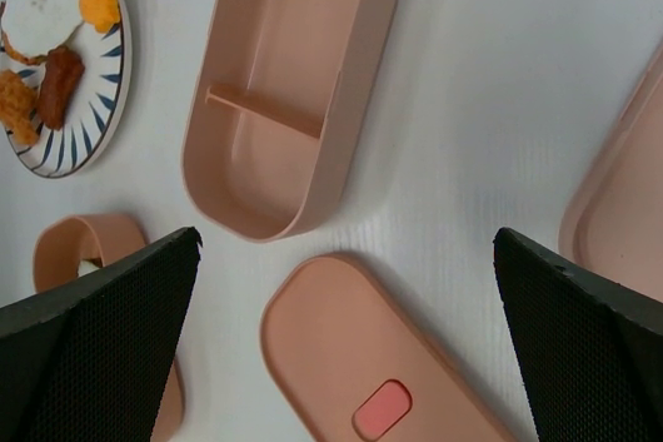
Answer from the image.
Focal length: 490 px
Q1. Please find the distance between the lid near (368, 364) and the gripper's fingertips. Report lengths in centimetres. Round it. Return JSON.
A1. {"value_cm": 16}

Q2. Left of the end effector or right of it, where's the striped plate near (74, 145)? Return JSON.
A2. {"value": "left"}

Q3. How far ahead along the tool axis is the striped plate near (74, 145) from the TCP (centimetres)? Round it. Return JSON.
A3. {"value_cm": 21}

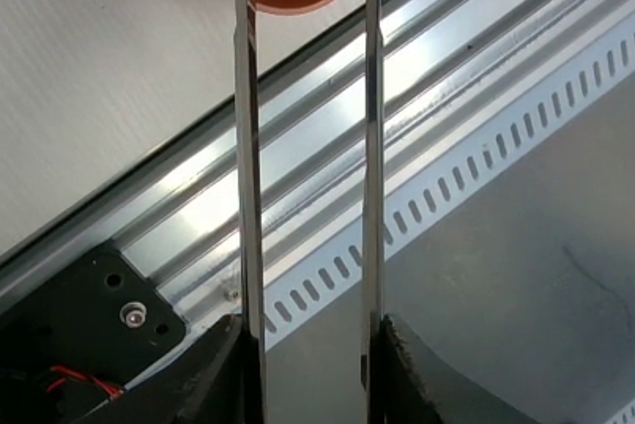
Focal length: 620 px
Q4. Please find the distance between the aluminium rail near (456, 73) and the gripper's fingertips. Report lengths in centimetres. Round it. Return JSON.
A4. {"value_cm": 23}

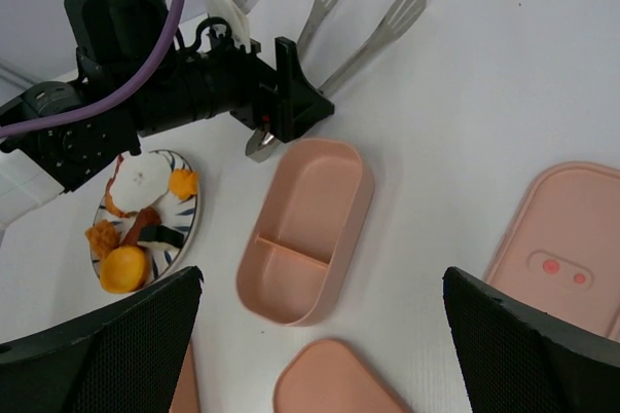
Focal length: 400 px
Q5. Please find the distance between the food near (124, 265) and the gripper's fingertips. Report lengths in centimetres. Round it. Return JSON.
A5. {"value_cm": 43}

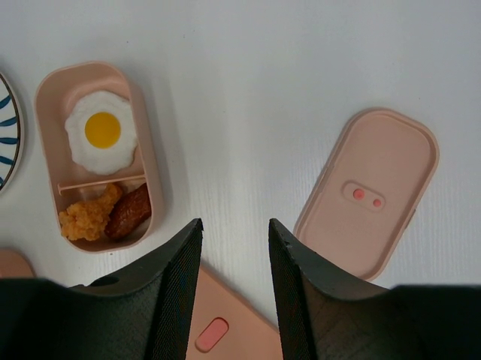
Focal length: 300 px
Q6. Please find the distance between the brown sausage and the gripper's fingertips. Report lengths in centimetres. Round it. Return JSON.
A6. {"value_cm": 20}

